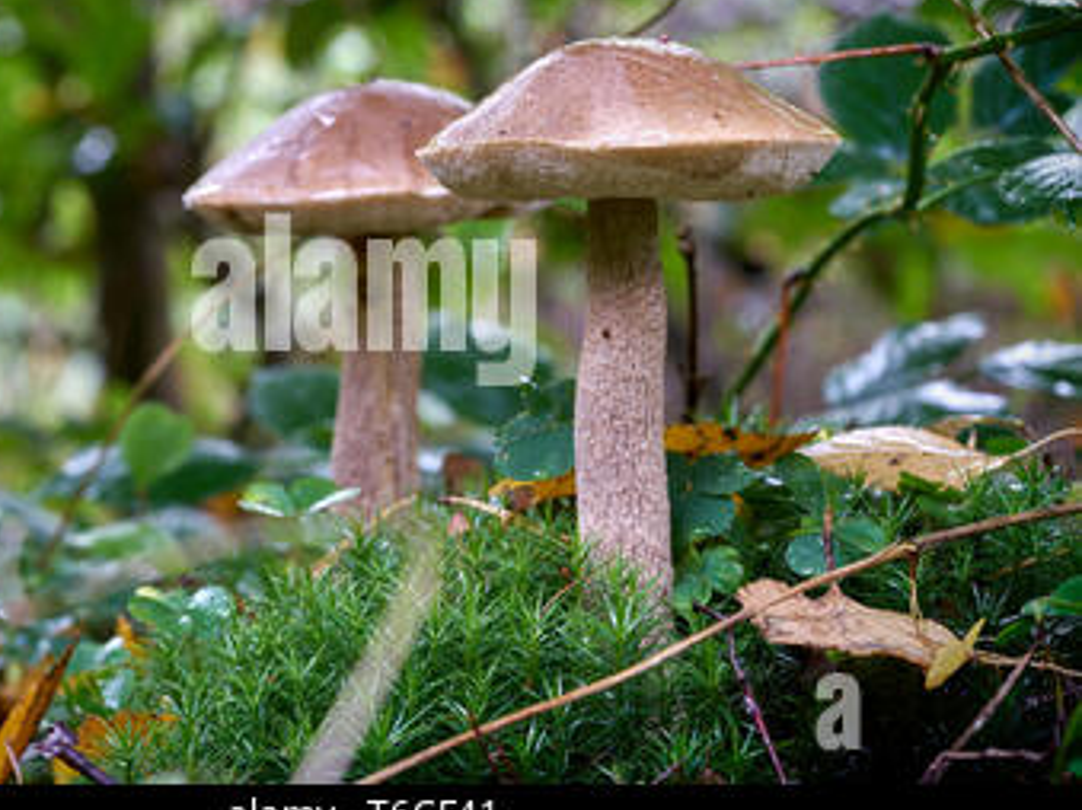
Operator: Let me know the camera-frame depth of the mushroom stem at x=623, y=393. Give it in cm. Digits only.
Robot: 34.5
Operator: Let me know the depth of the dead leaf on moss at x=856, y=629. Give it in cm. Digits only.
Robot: 30.6
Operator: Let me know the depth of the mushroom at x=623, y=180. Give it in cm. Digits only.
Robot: 32.0
